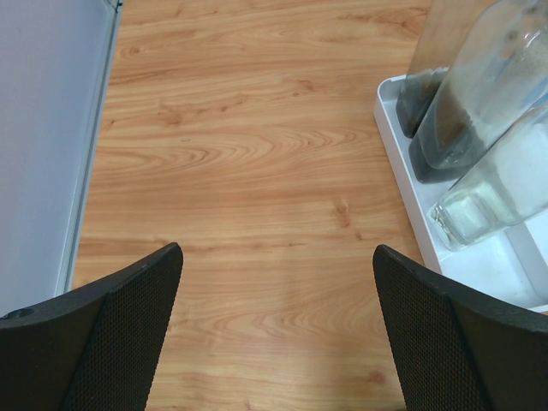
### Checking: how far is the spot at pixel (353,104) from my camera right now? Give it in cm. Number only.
42.1

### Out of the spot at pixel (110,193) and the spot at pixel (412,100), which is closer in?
spot at pixel (412,100)

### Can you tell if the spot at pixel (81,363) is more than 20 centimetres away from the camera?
no

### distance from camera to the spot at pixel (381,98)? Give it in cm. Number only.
39.1

